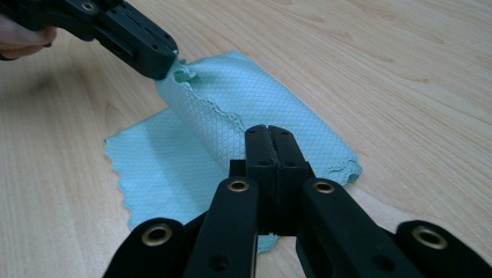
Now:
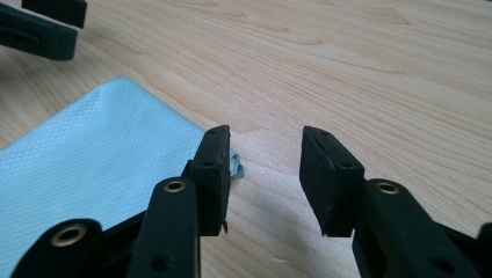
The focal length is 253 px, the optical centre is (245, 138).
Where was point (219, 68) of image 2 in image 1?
[323, 86]
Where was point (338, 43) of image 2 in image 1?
[445, 85]
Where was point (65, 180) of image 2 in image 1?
[181, 156]
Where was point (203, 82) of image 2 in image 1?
[307, 96]
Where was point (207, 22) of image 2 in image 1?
[312, 37]
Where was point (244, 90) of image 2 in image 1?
[346, 113]
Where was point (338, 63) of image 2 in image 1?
[443, 106]
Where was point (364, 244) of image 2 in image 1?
on the gripper
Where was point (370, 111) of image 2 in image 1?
[474, 163]
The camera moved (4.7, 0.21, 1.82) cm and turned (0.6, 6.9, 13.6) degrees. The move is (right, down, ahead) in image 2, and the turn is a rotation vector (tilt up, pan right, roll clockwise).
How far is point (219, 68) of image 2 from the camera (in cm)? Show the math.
Match in image 1: (323, 86)
Lens distortion: small
Without the rotation = (323, 86) rotated by (-0.6, -6.9, -13.6) degrees = (277, 77)
Shift in x = 277 − 219 = 58 px
Pixels from centre = 277 − 245 = 32 px
Depth = (focal length × move right − pixels from centre × move ahead) / shift = (253 × 4.7 − 32 × 1.82) / 58 = (1189.1 − 58.24) / 58 = 1130.86 / 58 = 19.5 cm
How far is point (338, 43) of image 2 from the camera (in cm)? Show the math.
Match in image 1: (445, 85)
Lens distortion: small
Without the rotation = (445, 85) rotated by (-0.6, -6.9, -13.6) degrees = (384, 53)
Shift in x = 384 − 338 = 46 px
Pixels from centre = 384 − 245 = 139 px
Depth = (focal length × move right − pixels from centre × move ahead) / shift = (253 × 4.7 − 139 × 1.82) / 46 = (1189.1 − 252.98) / 46 = 936.12 / 46 = 20.4 cm
